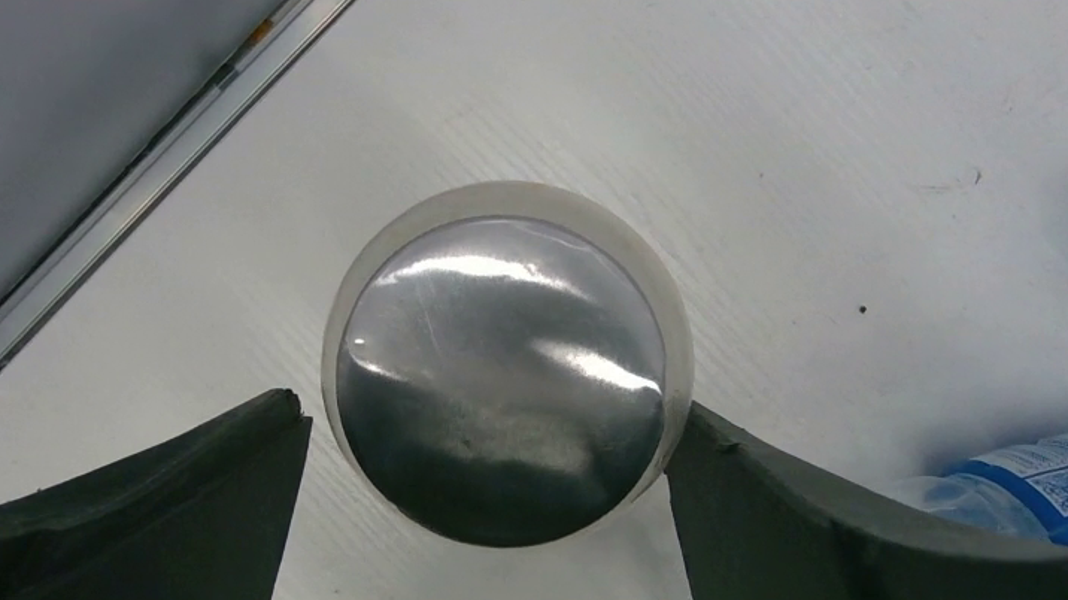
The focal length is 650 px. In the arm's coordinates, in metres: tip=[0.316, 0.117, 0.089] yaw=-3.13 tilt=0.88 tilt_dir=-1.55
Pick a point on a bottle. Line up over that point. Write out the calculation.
Bottle: at (1046, 488)
Spot straight below the gripper: (478, 405)
Gap right in the image ≈ 0.155 m
Gap up in the image ≈ -0.026 m
Image right, in the arm's axes = (cos(yaw), sin(yaw)) = (cos(-3.13), sin(-3.13)) = (-1.000, -0.012)
Image up, in the arm's axes = (-sin(yaw), cos(yaw)) = (0.012, -1.000)
Move = gap right × image right + gap up × image up = 0.155 × (-1.000, -0.012) + (-0.026) × (0.012, -1.000) = (-0.155, 0.024) m
New position = tip + move = (0.316, 0.117) + (-0.155, 0.024) = (0.161, 0.141) m
Length of the move = √((-0.155)² + 0.024²) = 0.157 m
Already lined up (within 0.02 m)? 0.157 ≥ 0.02, so no
